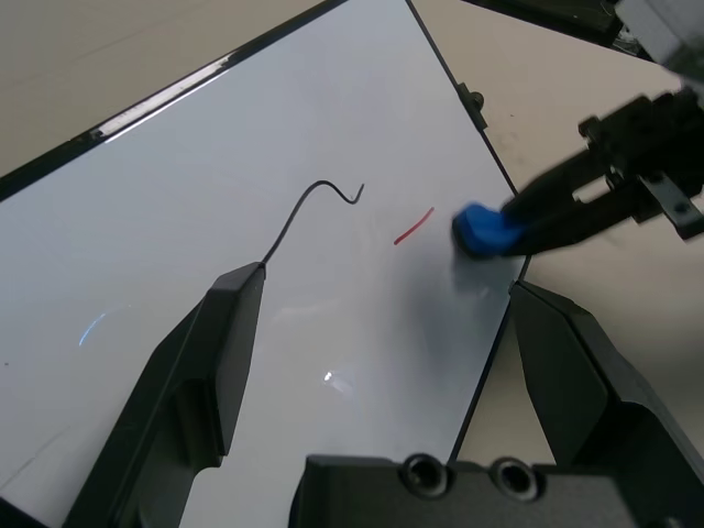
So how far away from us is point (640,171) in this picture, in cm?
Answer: 20.7 centimeters.
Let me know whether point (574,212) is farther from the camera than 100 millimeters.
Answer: Yes.
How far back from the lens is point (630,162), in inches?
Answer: 8.1 inches.
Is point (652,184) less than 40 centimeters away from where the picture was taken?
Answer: Yes.
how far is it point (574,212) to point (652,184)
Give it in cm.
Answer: 3.6 centimeters.
